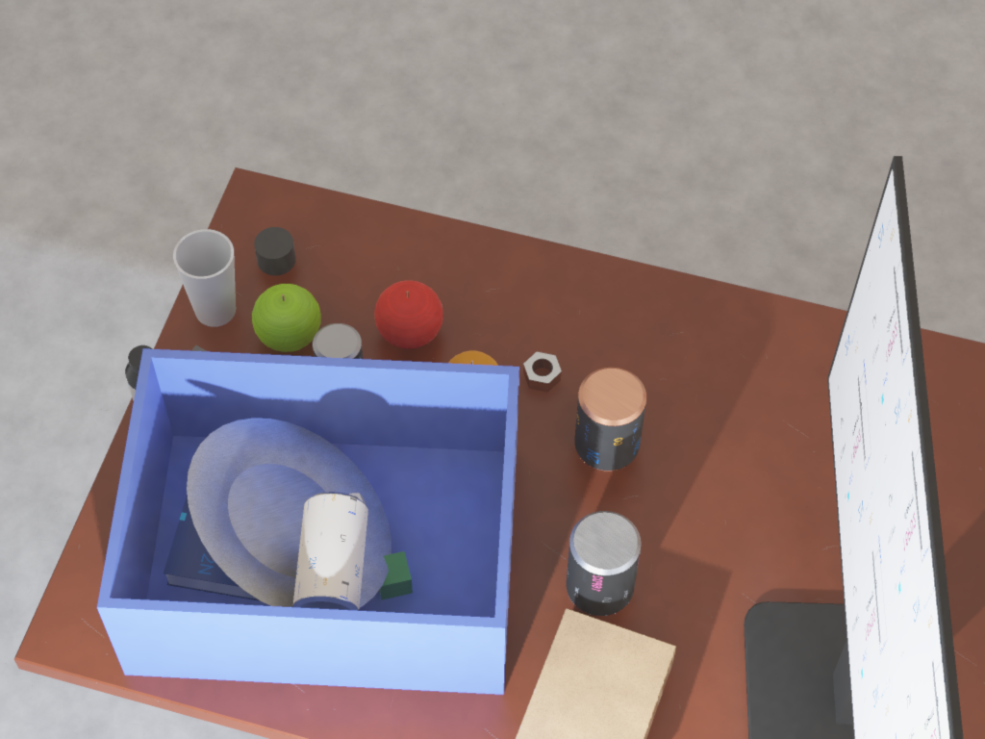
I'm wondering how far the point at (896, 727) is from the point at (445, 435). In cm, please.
The distance is about 68 cm.
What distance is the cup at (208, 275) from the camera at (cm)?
The camera is 222 cm from the cup at (208, 275).
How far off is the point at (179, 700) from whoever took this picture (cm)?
The camera is 198 cm from the point at (179, 700).
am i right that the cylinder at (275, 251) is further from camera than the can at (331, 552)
Yes.
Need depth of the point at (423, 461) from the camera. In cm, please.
Maybe 213 cm.
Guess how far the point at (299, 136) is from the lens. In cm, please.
It's about 319 cm away.
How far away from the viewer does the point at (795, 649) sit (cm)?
201 cm.
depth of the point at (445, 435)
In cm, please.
Estimated at 211 cm.
